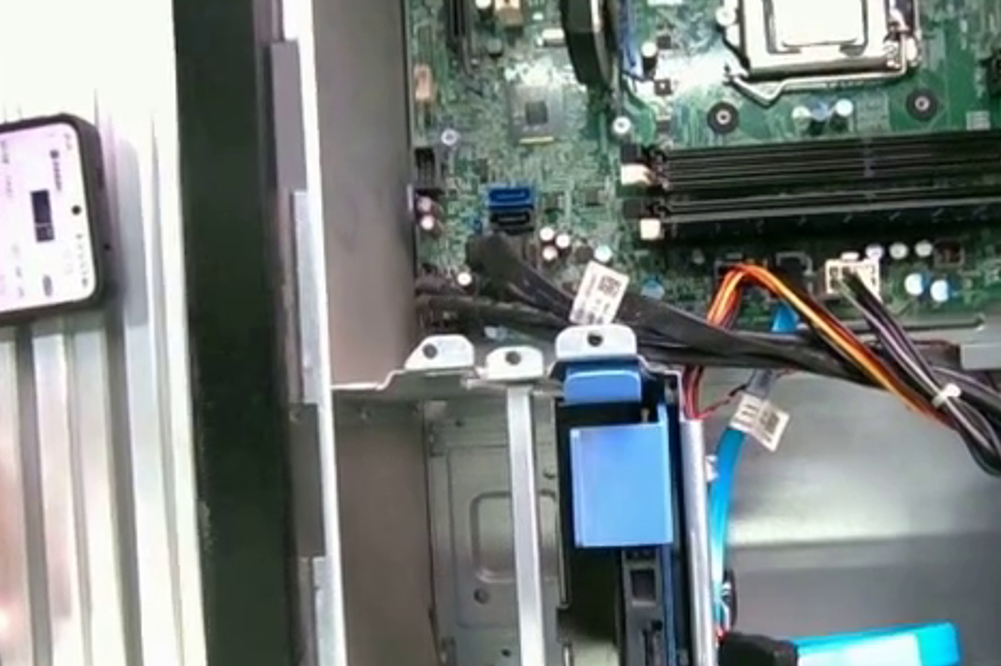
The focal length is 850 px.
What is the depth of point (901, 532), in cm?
33.7
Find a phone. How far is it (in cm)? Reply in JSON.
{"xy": [18, 187], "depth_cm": 33.9}
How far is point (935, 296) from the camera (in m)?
0.31
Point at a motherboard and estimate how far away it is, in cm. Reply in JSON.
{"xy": [676, 80], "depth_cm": 32.2}
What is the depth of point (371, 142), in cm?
28.0
